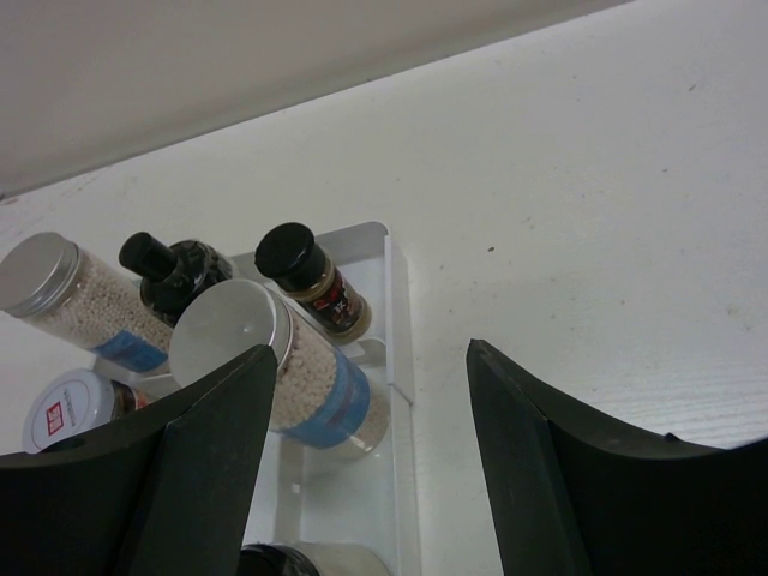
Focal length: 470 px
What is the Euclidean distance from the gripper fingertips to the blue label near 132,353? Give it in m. 0.271
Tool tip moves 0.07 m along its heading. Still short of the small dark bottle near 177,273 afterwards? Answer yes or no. Yes.
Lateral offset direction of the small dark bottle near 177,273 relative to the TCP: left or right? left
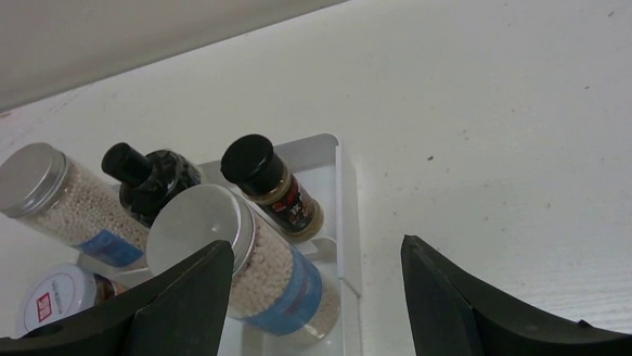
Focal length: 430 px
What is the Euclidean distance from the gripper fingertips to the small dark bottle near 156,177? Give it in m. 0.198
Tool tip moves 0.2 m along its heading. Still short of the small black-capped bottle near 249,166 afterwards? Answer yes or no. No.
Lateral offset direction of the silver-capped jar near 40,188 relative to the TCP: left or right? left
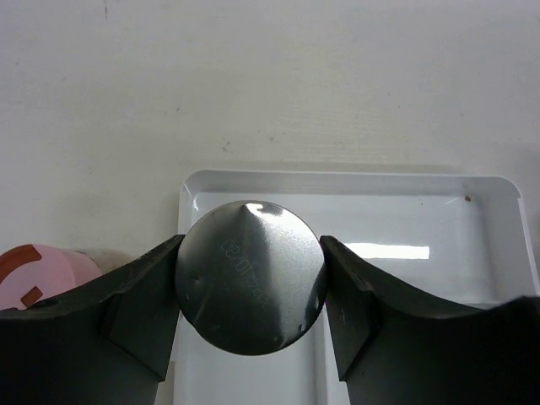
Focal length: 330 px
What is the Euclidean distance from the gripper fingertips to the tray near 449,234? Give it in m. 0.221
